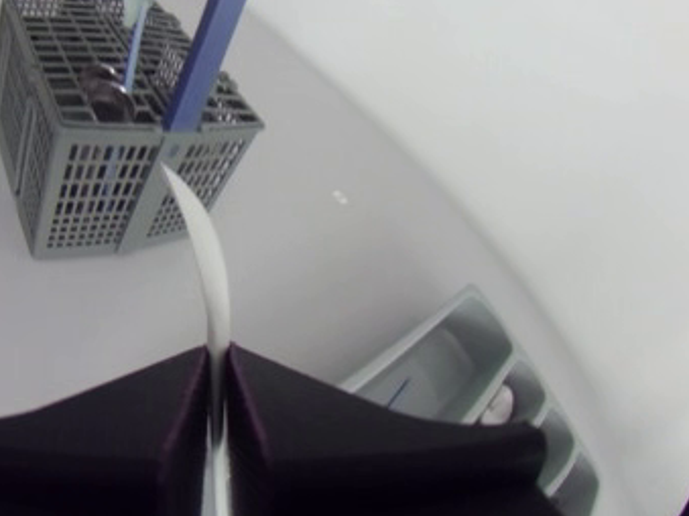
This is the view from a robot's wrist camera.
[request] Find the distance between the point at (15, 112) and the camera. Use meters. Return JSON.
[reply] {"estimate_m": 0.251}
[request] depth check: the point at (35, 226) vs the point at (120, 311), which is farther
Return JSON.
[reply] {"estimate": "point at (120, 311)"}
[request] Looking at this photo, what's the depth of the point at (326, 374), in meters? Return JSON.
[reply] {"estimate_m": 0.361}
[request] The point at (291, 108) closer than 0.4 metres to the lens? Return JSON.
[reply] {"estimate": false}
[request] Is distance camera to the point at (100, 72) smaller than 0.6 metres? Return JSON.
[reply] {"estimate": true}
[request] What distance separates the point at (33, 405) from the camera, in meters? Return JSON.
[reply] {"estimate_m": 0.208}
